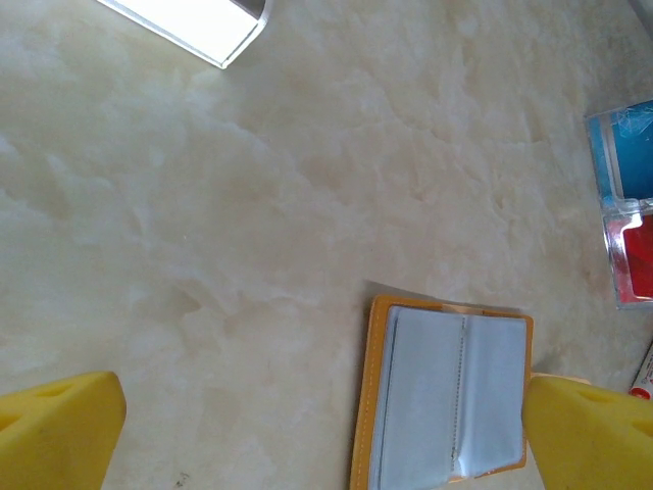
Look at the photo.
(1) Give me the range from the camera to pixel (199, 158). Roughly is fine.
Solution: 6 in
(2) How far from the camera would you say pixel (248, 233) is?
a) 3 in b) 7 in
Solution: b
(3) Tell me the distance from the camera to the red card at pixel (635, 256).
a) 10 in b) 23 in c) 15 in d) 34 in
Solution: c
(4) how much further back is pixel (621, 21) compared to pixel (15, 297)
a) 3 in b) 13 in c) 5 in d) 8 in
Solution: b
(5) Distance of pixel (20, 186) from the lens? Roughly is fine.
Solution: 5 in
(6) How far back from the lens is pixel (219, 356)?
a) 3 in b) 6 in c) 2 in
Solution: b
